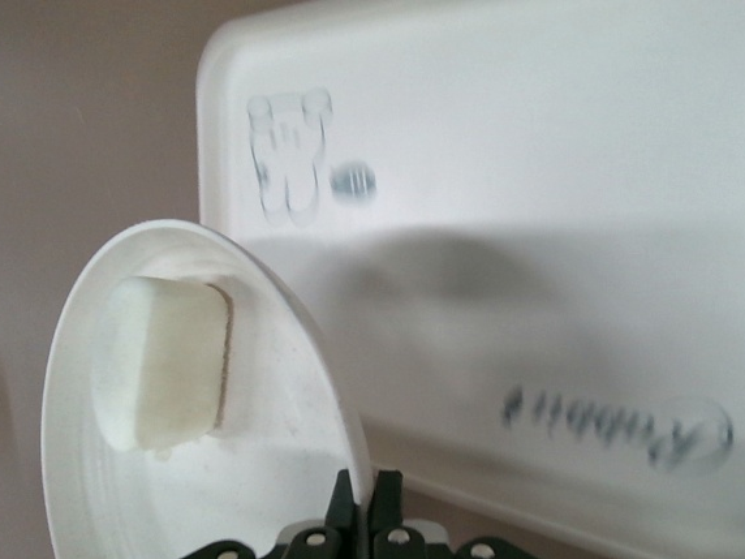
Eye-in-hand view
Do you know how wide the bun is, in m? Answer in a sentence. Answer: To fit around the bun, the fingers should spread 0.049 metres.
Any idea how far the bun @ [159, 358] is from the tray @ [543, 196], in m? Answer in a sentence. Answer: The Euclidean distance from the bun to the tray measures 0.161 metres.
Of the bun and the plate, which has the smaller depth? Answer in a sentence. Answer: From the camera's viewpoint, the closer of the bun and the plate is the bun.
